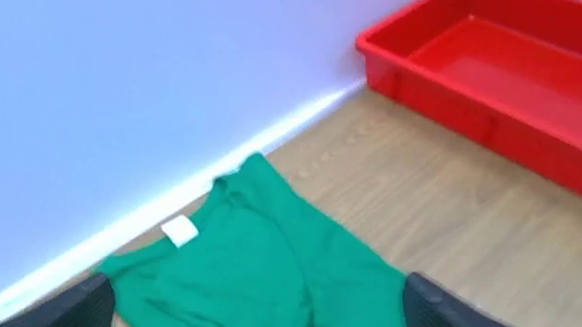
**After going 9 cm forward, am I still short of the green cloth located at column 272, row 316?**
yes

